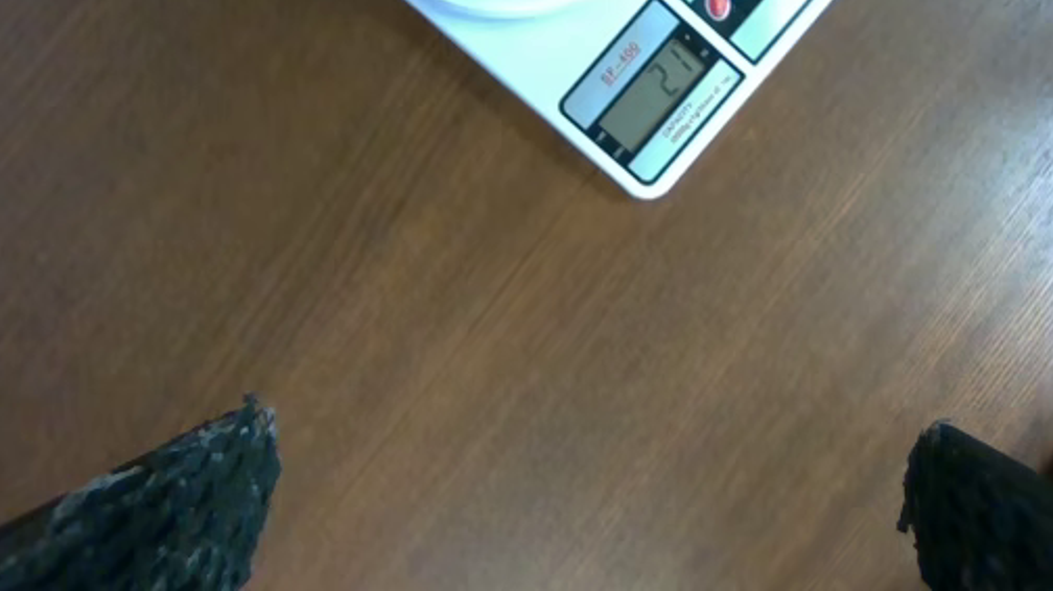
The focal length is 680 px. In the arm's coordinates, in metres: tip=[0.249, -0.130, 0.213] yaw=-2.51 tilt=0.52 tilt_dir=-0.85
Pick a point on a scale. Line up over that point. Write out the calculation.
Scale: pixel (632, 24)
Going straight down, the gripper lands at: (623, 318)
Error right in the picture ≈ 0.002 m
Error up in the picture ≈ 0.133 m
Picture right, in the arm's axes = (cos(yaw), sin(yaw)) = (cos(-2.51), sin(-2.51)) = (-0.807, -0.590)
Picture up, in the arm's axes = (-sin(yaw), cos(yaw)) = (0.590, -0.807)
Move = error right * picture right + error up * picture up = 0.002 * (-0.807, -0.590) + 0.133 * (0.590, -0.807) = (0.077, -0.109) m
New position = tip + move = (0.249, -0.130) + (0.077, -0.109) = (0.326, -0.239) m
Distance to move = sqrt(0.077^2 + (-0.109)^2) = 0.133 m
Lined up already (within 0.02 m)? 0.133 >= 0.02, so no
